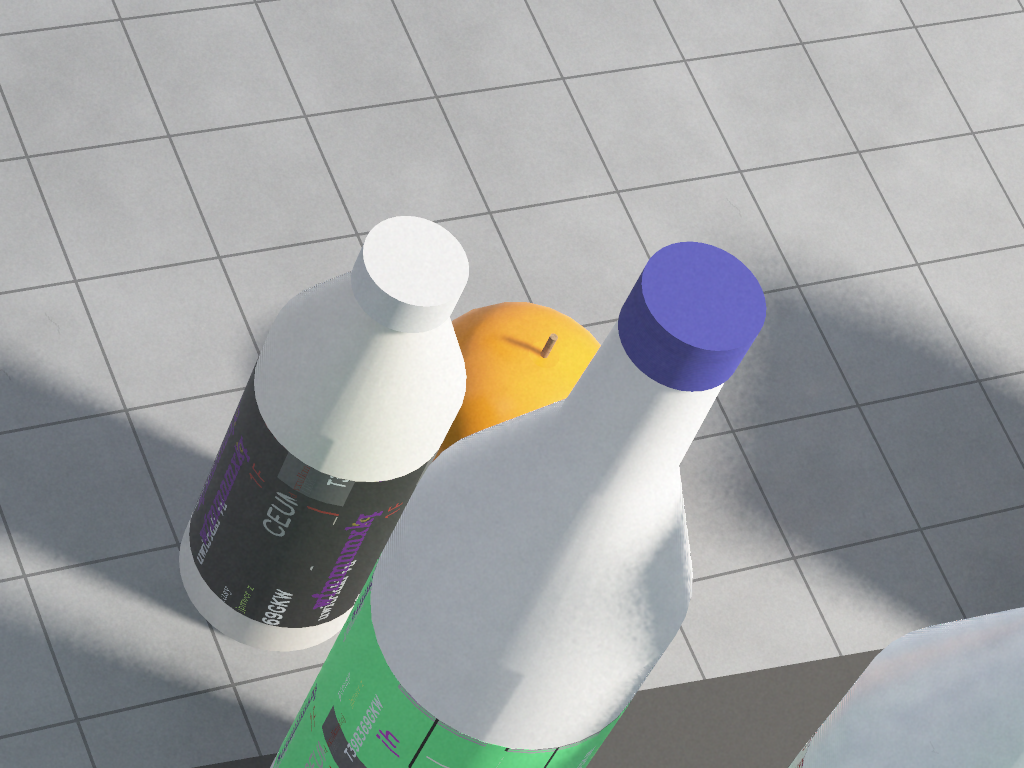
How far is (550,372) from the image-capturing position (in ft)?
3.41

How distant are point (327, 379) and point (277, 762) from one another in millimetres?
113

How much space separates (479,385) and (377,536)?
73mm

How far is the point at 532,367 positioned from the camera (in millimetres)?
1040

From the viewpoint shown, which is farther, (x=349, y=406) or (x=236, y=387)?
(x=236, y=387)

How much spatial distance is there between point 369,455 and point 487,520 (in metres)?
0.13

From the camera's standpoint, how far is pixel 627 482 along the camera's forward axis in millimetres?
797

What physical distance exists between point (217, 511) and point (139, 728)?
2.73 inches

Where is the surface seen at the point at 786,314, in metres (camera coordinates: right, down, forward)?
(0.095, -0.024, 1.166)

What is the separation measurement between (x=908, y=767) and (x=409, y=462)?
18.9 cm

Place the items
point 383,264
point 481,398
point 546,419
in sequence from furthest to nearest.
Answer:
point 481,398
point 383,264
point 546,419

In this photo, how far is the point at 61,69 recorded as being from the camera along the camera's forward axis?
113.1 cm

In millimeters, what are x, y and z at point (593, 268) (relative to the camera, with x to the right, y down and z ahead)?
(28, -40, 1151)

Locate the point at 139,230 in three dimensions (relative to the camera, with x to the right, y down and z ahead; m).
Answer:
(-0.122, -0.050, 1.103)

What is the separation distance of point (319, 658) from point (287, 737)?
0.274ft

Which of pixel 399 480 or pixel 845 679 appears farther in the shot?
pixel 845 679

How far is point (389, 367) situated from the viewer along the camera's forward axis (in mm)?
925

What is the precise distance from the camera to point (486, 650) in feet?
2.72

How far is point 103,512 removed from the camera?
104.0 centimetres

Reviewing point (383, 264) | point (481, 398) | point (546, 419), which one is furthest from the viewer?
point (481, 398)

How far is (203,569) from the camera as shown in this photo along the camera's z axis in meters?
1.02

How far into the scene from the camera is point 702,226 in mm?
1176

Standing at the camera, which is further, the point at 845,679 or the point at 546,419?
the point at 845,679
